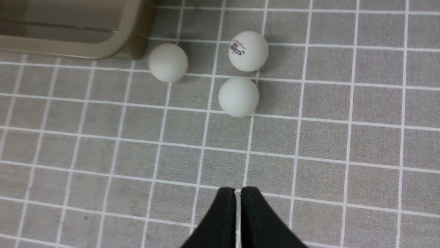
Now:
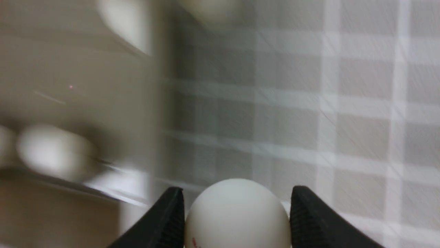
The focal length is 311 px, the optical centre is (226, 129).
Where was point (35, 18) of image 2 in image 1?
out of view
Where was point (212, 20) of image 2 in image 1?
out of view
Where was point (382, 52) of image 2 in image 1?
out of view
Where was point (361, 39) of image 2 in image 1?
out of view
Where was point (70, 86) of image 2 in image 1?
out of view
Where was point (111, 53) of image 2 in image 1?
out of view
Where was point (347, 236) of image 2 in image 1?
on the gripper
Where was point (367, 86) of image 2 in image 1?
out of view
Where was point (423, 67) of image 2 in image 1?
out of view
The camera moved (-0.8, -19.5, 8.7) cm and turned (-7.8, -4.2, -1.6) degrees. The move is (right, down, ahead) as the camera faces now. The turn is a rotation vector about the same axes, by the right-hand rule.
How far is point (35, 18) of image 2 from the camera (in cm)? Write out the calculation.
Same point in image 1: out of view, so can't triangulate
Estimated depth ≈ 27.6 cm
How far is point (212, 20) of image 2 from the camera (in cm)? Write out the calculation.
Same point in image 1: out of view, so can't triangulate
Estimated depth ≈ 24.4 cm
